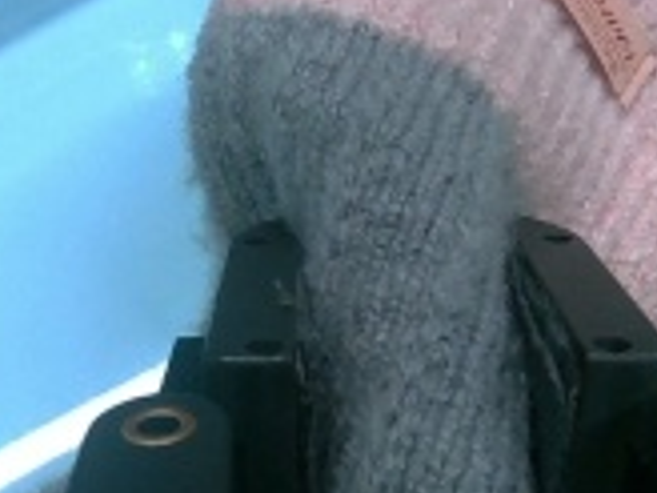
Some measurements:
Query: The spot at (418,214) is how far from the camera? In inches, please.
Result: 3.7 inches
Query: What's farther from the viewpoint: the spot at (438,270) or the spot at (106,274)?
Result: the spot at (106,274)
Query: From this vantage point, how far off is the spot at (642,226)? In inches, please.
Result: 4.6 inches
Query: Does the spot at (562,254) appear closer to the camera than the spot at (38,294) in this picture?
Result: yes
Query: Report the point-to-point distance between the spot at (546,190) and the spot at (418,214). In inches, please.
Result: 1.1 inches
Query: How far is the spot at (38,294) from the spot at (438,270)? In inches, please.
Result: 4.4 inches
